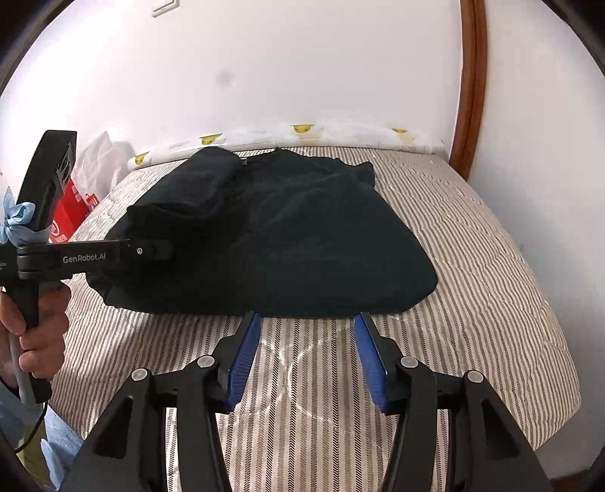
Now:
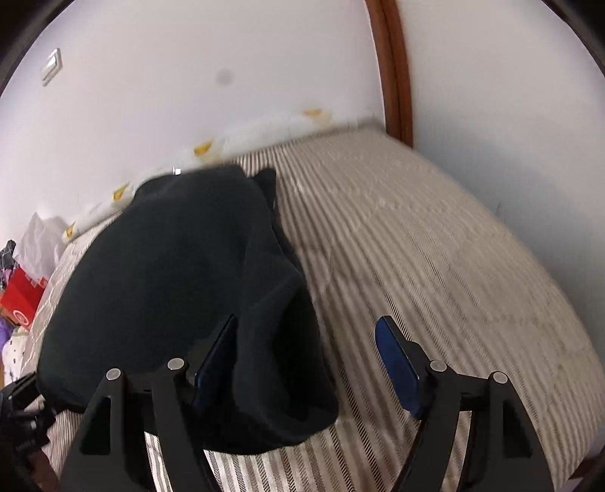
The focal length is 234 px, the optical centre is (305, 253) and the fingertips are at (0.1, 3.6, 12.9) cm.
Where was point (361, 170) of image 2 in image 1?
[434, 188]
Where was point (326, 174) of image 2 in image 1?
[409, 184]
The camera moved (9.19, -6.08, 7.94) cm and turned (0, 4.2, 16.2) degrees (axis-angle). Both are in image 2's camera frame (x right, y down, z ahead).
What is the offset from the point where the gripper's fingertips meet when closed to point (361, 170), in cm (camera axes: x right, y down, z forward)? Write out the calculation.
Match in image 1: (434, 188)
Lens distortion: too large to triangulate
Depth ≈ 32.0 cm
Right of the camera ≈ 8.1 cm
Down from the camera ≈ -12.2 cm
From the fingertips = (right, down, depth) - fingertips = (8.1, -12.2, 32.0) - (0.1, 3.6, 12.9) = (8.0, -15.8, 19.1) cm
Between the fingers? no
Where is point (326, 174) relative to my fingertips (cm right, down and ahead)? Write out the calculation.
Match in image 1: (409, 184)
Lens distortion: too large to triangulate
Depth ≈ 32.6 cm
Right of the camera ≈ 3.0 cm
Down from the camera ≈ -11.5 cm
From the fingertips = (right, down, depth) - fingertips = (3.0, -11.5, 32.6) - (0.1, 3.6, 12.9) = (2.9, -15.1, 19.7) cm
Between the fingers? no
